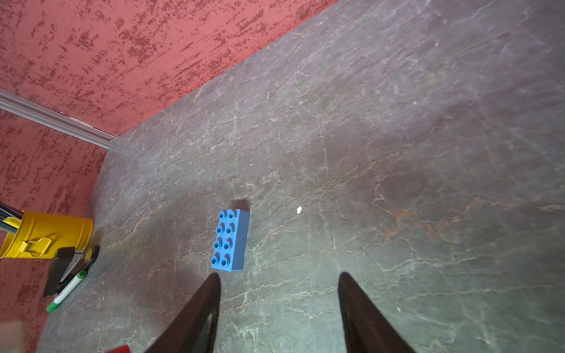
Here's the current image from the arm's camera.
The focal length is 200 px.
Centering the tool tip on the blue brick seen at <226, 260> calls for a sideways translation of 5.9 centimeters to the left.
Ignoring sideways offset, the blue brick seen at <226, 260> is ahead of the fingertips along the gripper's axis by 9.2 centimeters.
